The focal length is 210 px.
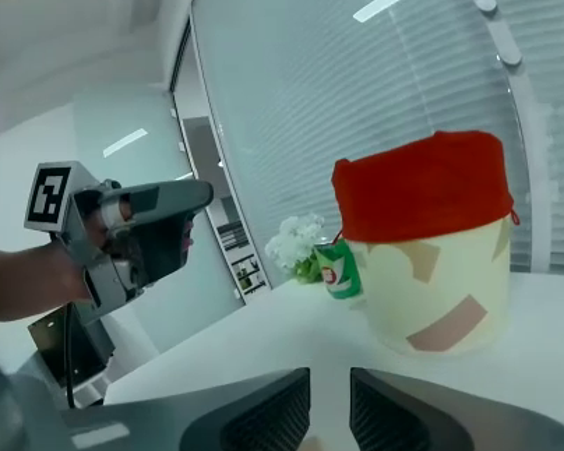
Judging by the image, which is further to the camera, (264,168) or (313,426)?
(264,168)

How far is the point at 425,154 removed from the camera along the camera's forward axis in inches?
4.75

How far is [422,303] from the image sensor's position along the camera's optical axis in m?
0.140

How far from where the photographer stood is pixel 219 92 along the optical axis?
0.936 m

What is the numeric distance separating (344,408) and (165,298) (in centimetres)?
184.8

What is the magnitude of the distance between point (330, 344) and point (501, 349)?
202mm

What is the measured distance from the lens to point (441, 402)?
0.142 feet

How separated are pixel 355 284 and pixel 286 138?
500 millimetres

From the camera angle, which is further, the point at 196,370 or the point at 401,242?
the point at 196,370

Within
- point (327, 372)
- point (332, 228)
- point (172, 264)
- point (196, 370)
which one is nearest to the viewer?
point (327, 372)

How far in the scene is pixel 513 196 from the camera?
21.1cm

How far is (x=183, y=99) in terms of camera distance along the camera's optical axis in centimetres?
184.2

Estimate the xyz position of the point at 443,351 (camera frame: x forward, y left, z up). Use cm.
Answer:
(13.4, -14.7, -11.4)

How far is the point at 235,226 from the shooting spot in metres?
2.209

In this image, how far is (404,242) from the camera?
0.141m

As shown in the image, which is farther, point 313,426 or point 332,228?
point 332,228

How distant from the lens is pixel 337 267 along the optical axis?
320mm

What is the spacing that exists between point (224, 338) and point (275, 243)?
21.0 centimetres

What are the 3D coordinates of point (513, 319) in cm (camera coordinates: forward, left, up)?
(12.7, -25.1, -9.3)

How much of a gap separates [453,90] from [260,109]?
601 millimetres

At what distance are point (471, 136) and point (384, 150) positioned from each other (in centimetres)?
31.4

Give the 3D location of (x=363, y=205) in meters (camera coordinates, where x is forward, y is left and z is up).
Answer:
(0.164, -0.066, 0.018)

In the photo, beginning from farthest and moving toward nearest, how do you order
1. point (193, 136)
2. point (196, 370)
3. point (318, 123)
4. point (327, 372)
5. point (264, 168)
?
point (193, 136), point (264, 168), point (318, 123), point (196, 370), point (327, 372)
